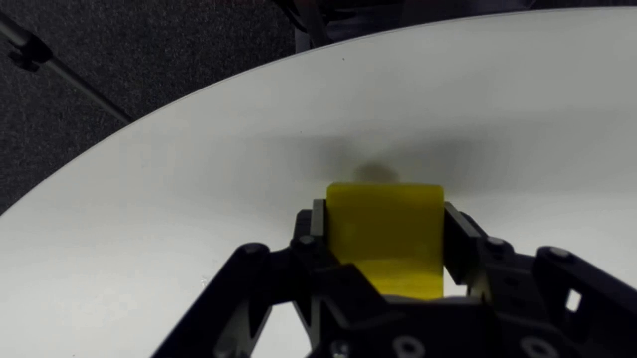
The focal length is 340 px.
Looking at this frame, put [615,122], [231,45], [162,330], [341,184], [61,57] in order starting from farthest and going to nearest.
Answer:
1. [61,57]
2. [231,45]
3. [162,330]
4. [615,122]
5. [341,184]

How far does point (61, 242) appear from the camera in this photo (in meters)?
0.24

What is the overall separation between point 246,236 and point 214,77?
864 millimetres

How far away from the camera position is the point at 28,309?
24.9 centimetres

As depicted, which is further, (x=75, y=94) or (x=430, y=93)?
(x=75, y=94)

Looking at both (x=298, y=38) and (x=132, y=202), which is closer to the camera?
(x=132, y=202)

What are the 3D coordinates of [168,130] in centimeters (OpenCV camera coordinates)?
(-9.7, -3.2, 22.8)

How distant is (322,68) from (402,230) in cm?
11.4

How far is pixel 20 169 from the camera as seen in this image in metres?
1.09

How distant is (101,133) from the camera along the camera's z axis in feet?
3.44

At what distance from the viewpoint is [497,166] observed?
19.7 cm

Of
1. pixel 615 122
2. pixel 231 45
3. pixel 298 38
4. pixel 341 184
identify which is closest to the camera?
pixel 341 184

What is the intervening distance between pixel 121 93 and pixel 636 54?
3.780 ft

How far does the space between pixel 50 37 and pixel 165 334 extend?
1219mm

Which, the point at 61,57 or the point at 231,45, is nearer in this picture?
the point at 231,45

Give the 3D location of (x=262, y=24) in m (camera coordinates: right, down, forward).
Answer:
(-0.142, -0.431, 0.949)

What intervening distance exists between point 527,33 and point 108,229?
292 millimetres

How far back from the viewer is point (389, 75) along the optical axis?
0.672ft

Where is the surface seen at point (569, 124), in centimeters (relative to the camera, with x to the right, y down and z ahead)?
(14.3, -3.0, 19.0)

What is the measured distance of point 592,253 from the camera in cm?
19.0

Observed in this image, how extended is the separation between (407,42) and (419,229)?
0.379 feet

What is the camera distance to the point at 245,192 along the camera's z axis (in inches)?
8.72

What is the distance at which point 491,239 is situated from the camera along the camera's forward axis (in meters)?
0.12
